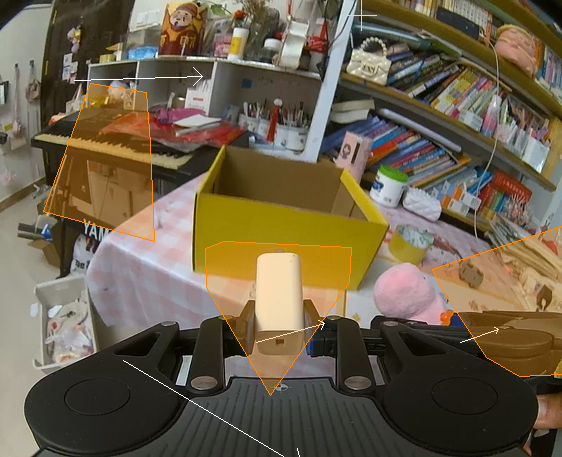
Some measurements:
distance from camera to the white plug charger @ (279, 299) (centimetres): 13
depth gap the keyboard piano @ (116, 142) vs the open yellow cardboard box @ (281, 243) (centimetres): 34
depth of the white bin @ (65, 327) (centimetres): 79
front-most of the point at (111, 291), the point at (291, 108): point at (111, 291)
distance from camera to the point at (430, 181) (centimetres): 79
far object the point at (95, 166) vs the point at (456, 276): point at (95, 166)
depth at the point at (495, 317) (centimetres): 15
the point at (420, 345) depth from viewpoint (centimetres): 8
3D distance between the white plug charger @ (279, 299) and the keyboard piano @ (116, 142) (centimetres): 82
